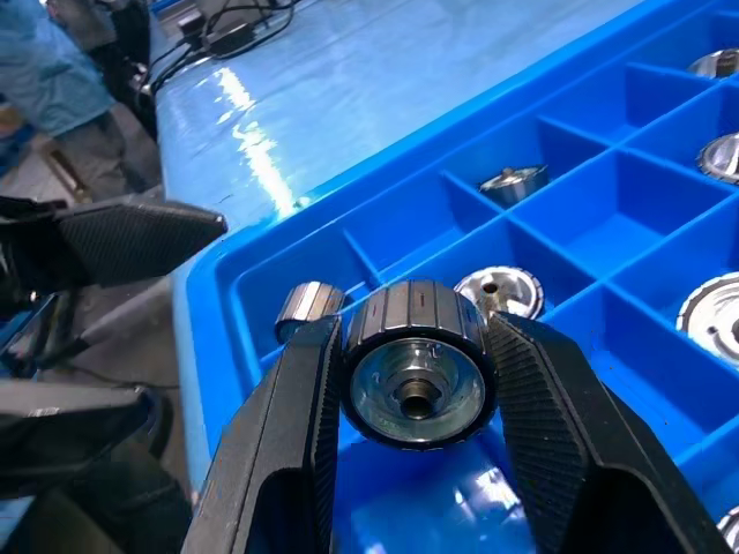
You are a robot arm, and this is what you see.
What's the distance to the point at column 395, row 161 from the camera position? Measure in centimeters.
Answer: 20.3cm
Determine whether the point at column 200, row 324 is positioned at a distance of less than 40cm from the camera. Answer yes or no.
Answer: yes
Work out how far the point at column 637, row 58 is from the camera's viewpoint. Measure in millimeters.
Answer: 218mm
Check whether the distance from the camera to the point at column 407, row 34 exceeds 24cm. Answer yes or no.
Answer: yes
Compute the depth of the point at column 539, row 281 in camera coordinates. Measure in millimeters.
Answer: 184mm
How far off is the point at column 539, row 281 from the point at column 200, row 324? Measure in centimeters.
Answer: 13.5cm
